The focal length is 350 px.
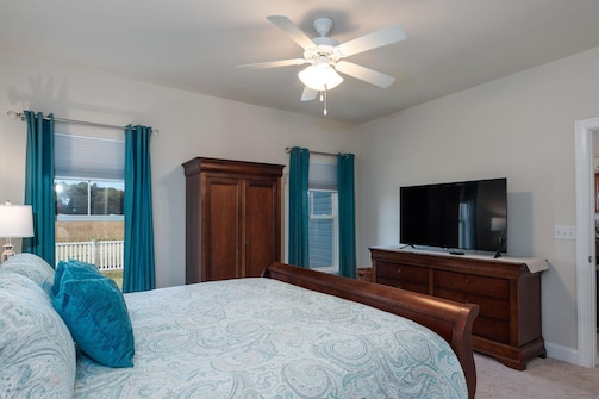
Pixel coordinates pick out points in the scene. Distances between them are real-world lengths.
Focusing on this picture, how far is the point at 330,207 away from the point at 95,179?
3.09 meters

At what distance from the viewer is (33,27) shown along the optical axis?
8.93 feet

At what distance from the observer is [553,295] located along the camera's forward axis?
3183mm

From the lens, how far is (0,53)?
315 cm

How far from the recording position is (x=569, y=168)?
3.11m

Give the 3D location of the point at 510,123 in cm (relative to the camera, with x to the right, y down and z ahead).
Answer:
(215, -77, 355)

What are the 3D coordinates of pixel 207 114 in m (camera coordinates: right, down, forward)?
(-1.09, -1.00, 4.20)

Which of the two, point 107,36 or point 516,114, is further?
point 516,114

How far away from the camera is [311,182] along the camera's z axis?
197 inches

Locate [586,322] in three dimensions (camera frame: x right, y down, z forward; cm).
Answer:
(246, 105, 295)

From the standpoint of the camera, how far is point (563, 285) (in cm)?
312

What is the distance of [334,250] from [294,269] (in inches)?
97.2

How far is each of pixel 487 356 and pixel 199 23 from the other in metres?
3.74

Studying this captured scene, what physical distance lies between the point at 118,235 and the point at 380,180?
3.41 m

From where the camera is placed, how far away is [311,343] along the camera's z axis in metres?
1.43

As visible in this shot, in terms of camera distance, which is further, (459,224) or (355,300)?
(459,224)

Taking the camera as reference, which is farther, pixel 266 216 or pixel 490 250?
pixel 266 216

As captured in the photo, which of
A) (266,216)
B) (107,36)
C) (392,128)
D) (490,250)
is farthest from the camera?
(392,128)

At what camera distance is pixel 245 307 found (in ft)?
6.66

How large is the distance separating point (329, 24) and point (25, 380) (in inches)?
99.3

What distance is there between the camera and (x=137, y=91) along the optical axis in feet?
12.4

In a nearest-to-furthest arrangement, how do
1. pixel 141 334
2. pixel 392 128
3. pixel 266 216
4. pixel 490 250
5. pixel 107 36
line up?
pixel 141 334, pixel 107 36, pixel 490 250, pixel 266 216, pixel 392 128

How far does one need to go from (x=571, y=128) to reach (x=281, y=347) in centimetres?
327
